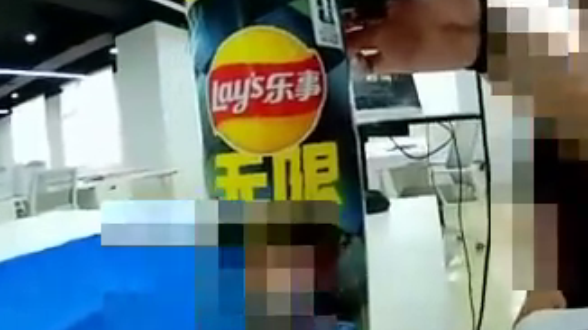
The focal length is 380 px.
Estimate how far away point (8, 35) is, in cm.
375.6
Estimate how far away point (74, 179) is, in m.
2.678
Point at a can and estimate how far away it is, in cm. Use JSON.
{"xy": [271, 62], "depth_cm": 13.0}
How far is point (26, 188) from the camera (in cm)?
234.4
